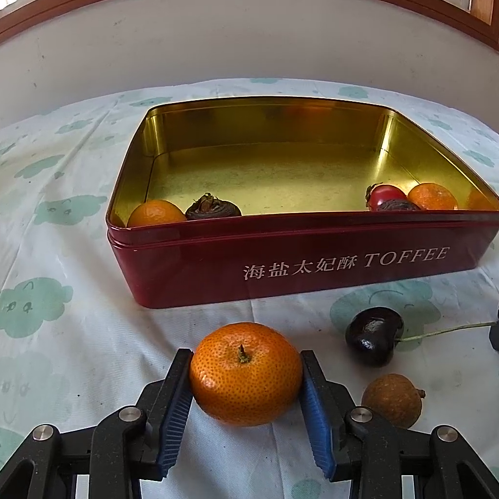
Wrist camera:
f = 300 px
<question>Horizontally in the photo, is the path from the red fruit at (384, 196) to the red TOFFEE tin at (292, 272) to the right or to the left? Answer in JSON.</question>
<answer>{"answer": "left"}</answer>
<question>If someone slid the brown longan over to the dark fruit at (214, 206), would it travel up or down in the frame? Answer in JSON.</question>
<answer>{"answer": "up"}</answer>
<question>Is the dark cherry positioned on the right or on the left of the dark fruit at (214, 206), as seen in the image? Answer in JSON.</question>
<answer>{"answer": "right"}</answer>
